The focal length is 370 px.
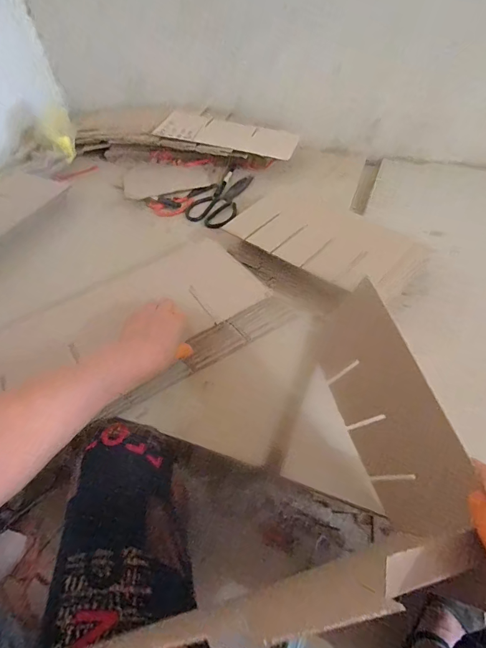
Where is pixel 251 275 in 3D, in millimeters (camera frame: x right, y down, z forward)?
(14, -82, 627)

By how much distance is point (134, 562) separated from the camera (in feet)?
1.219

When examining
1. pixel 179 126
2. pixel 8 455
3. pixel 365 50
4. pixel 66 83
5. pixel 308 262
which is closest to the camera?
pixel 8 455

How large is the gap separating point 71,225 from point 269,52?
578mm

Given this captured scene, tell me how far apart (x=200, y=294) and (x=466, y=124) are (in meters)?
0.703

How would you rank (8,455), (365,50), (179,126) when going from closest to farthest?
(8,455) → (365,50) → (179,126)

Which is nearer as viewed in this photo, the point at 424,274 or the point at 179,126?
the point at 424,274

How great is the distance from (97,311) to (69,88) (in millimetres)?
848

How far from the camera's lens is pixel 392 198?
80.0cm

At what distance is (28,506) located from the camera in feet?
2.533

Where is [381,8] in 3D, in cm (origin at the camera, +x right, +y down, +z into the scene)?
(26.6, -60.6, 72.0)

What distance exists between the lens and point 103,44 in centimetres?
97.0

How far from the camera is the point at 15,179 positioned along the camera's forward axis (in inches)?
32.15

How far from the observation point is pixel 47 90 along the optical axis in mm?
1013

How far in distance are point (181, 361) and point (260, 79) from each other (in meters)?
0.721

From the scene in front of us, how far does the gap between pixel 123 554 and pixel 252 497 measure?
48.7cm

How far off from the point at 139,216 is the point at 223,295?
32.3cm

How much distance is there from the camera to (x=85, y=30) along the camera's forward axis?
95.1cm

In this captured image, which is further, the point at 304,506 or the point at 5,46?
the point at 5,46

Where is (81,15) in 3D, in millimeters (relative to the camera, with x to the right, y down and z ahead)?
(-402, -768, 935)

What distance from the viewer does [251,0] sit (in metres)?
0.785

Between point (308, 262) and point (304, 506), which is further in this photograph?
point (304, 506)

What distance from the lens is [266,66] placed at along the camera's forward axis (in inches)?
33.48
